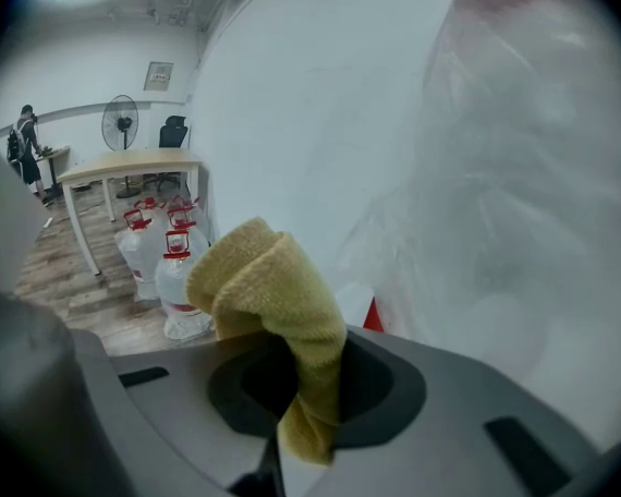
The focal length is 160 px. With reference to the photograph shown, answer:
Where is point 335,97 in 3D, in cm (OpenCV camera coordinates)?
(4.6, -31.1, 26.6)

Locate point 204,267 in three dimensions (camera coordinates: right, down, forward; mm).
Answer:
(-54, 10, 76)

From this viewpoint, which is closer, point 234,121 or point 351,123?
point 351,123

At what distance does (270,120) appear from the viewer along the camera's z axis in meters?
0.43

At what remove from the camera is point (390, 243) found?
0.813 feet

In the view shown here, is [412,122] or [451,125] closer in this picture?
[451,125]

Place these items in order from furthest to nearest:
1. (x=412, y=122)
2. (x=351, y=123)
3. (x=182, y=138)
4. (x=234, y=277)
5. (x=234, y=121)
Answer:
(x=182, y=138)
(x=234, y=121)
(x=351, y=123)
(x=412, y=122)
(x=234, y=277)

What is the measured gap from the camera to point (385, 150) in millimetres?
225

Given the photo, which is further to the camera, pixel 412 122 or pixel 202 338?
pixel 202 338

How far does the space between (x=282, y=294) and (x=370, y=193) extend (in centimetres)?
24.5

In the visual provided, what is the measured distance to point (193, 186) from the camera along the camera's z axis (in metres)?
1.03

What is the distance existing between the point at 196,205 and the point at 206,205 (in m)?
0.15

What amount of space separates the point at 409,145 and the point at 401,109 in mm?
64

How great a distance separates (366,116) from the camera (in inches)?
9.11

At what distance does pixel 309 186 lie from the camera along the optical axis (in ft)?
1.18

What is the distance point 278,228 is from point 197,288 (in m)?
0.41

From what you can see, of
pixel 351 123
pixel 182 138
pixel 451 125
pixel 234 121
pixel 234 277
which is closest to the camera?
pixel 234 277

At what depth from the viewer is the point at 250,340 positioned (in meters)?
0.08

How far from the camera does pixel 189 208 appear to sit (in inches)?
36.92

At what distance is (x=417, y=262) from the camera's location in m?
0.22

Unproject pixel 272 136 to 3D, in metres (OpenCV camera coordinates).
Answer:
(-0.117, -0.335, 0.436)

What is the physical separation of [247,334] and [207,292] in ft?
0.10
